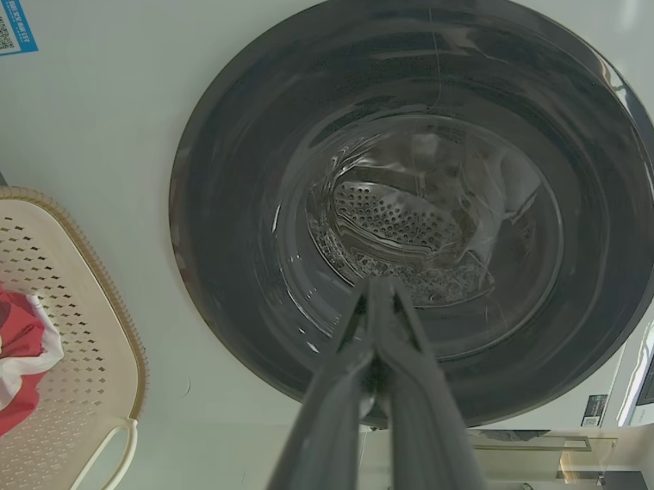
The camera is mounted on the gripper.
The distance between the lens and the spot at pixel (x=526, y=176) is 382 millimetres.
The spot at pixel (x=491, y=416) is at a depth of 492 millimetres.
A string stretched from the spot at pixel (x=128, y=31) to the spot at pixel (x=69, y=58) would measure 64 millimetres.
